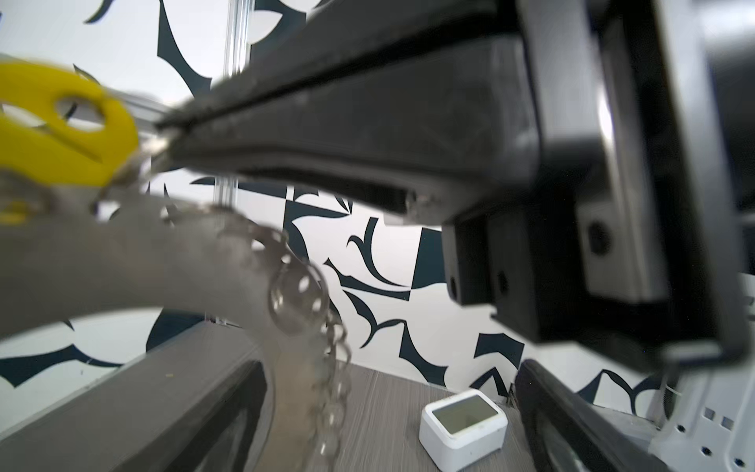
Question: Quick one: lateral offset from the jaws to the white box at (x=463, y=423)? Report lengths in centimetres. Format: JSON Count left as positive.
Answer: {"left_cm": -11.9}

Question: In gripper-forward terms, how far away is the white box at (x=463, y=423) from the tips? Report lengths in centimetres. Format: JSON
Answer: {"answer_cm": 16.9}

